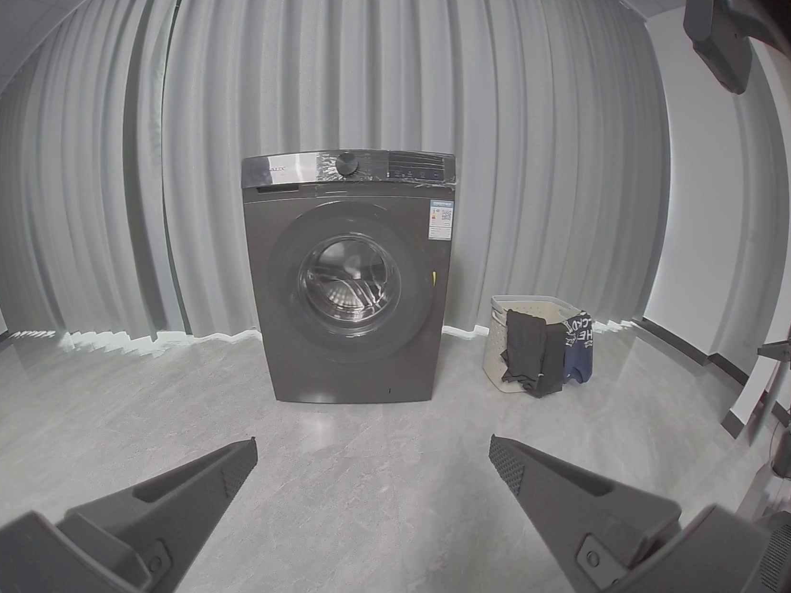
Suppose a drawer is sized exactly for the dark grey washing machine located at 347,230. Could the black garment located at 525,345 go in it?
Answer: Yes
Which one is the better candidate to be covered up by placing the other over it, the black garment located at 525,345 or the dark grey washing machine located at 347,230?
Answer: The black garment
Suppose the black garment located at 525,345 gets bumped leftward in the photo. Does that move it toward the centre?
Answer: Yes
